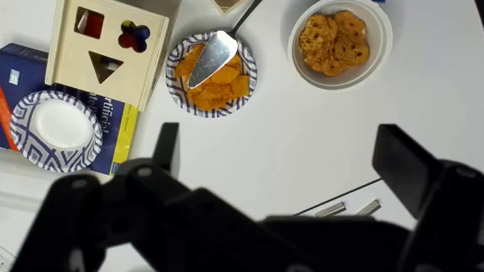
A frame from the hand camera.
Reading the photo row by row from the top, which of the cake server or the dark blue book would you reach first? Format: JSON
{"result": "the cake server"}
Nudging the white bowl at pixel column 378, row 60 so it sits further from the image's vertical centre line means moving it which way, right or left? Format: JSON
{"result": "right"}
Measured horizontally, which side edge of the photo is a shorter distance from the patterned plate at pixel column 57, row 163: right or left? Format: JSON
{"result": "left"}
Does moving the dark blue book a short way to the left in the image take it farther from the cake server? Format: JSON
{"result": "yes"}
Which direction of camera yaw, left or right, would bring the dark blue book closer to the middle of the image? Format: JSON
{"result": "left"}
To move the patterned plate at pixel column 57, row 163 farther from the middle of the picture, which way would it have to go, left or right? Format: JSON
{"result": "left"}
